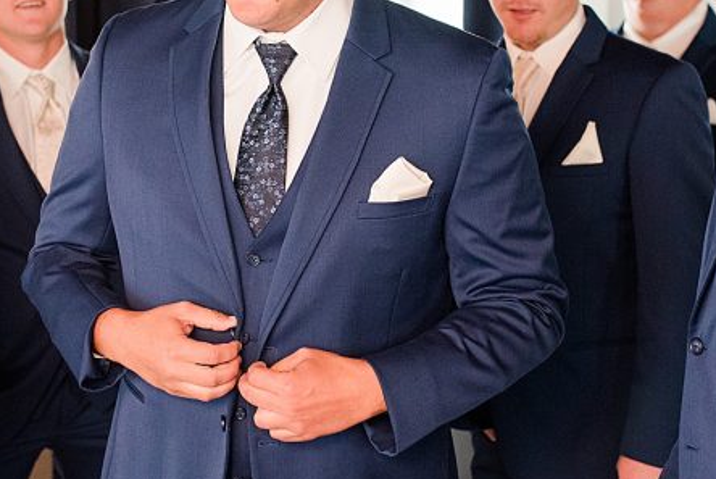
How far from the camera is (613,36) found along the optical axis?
113 inches

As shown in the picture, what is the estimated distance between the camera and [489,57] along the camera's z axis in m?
2.01

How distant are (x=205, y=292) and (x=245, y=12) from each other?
1.29ft

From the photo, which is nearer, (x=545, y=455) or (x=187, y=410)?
(x=187, y=410)

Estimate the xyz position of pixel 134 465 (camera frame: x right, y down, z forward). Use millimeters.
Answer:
(-321, 324, 2028)

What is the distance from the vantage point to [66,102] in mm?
3414

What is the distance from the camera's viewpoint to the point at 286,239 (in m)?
1.91

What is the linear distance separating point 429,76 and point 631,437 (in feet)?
3.25

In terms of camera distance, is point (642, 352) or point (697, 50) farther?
point (697, 50)

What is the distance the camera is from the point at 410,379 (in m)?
1.88

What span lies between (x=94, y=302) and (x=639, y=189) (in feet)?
3.81

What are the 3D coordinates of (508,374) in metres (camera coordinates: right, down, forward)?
(0.20, 0.18, 1.96)

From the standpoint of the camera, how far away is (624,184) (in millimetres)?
2736

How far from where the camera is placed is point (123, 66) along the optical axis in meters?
2.05

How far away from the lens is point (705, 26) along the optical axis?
389cm

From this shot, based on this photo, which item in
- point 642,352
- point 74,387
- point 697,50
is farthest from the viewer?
point 697,50

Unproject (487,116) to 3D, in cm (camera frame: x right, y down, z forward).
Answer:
(18, -17, 198)

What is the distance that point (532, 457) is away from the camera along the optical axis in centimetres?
280

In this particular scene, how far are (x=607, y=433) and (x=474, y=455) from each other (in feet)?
1.36

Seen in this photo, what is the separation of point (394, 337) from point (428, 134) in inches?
11.4

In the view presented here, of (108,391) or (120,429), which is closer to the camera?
(120,429)

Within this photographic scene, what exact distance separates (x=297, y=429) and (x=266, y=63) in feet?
1.74

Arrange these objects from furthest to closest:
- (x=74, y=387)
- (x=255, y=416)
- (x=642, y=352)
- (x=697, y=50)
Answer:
(x=697, y=50) → (x=74, y=387) → (x=642, y=352) → (x=255, y=416)
